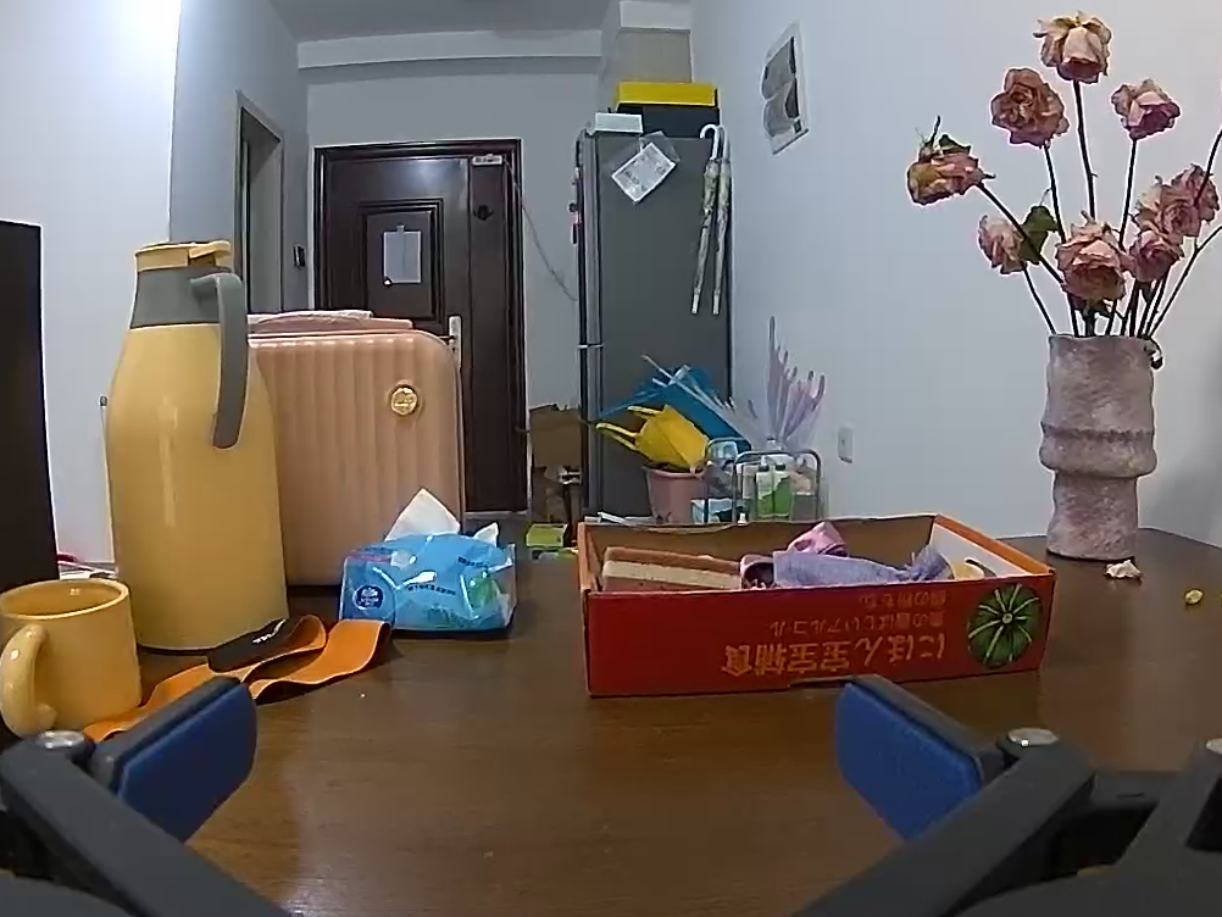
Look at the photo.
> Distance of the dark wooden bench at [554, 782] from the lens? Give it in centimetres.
45.0 centimetres, roughly.
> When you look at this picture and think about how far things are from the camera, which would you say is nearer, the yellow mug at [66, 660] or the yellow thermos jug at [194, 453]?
Pretty sure it's the yellow mug.
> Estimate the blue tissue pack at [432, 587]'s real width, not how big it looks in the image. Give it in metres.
Close to 0.079 metres.
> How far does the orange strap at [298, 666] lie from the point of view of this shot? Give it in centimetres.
61.4 centimetres, roughly.
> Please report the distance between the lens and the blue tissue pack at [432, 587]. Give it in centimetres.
The blue tissue pack at [432, 587] sits about 68.9 centimetres away.
